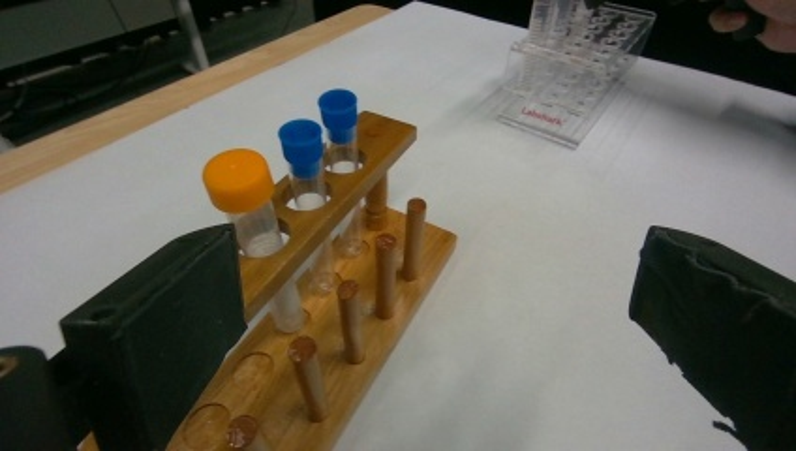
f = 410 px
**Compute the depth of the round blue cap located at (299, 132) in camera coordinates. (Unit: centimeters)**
Roughly 15.4 centimeters from the viewpoint.

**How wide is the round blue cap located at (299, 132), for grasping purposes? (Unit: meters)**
About 0.015 meters, judging by the image.

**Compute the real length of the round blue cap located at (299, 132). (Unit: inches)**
I make the round blue cap located at (299, 132) about 0.9 inches.

